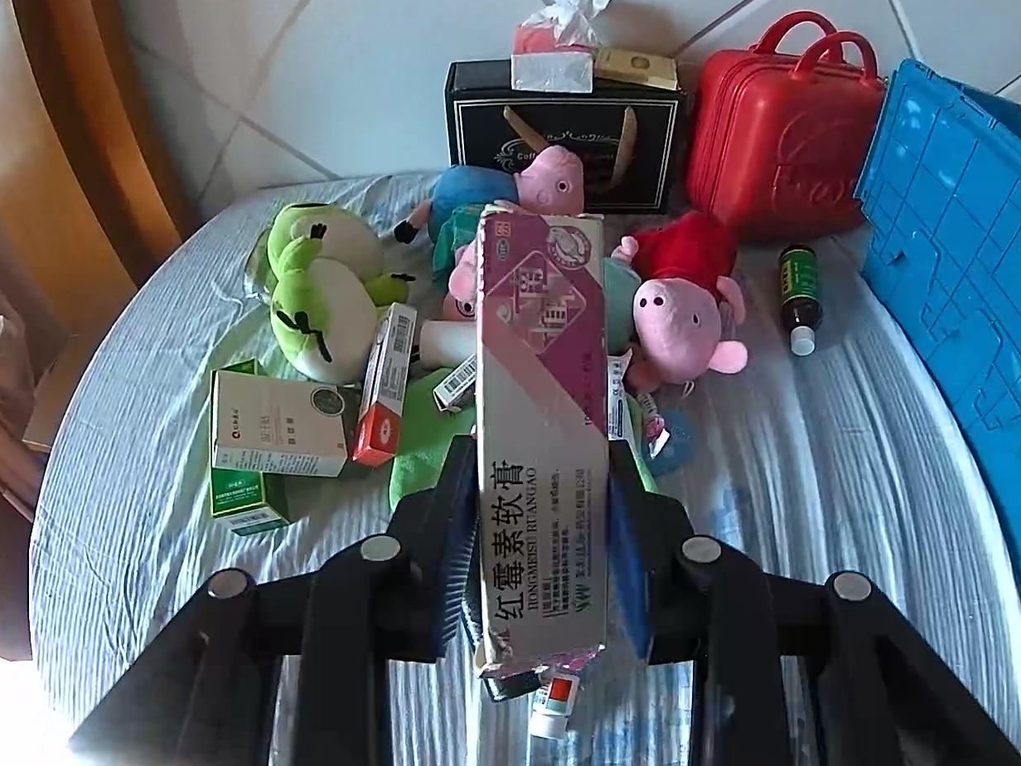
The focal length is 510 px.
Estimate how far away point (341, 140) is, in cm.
69.3
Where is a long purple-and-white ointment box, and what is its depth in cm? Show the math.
Position in the image: (543, 393)
Opposite edges: (478, 442), (607, 440)
Size in pixels = √((607 − 478)² + (442 − 440)²) = 129 px
True size ≈ 2.7 cm
Distance from the camera = focal length × true size ÷ size in pixels = 510 × 2.7 ÷ 129 = 10.7 cm
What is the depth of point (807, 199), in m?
0.560
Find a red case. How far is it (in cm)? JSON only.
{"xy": [779, 135], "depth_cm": 48.0}
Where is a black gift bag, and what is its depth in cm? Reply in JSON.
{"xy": [563, 132], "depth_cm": 56.4}
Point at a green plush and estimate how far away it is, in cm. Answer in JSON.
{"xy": [320, 284], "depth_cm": 42.4}
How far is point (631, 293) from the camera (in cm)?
46.2
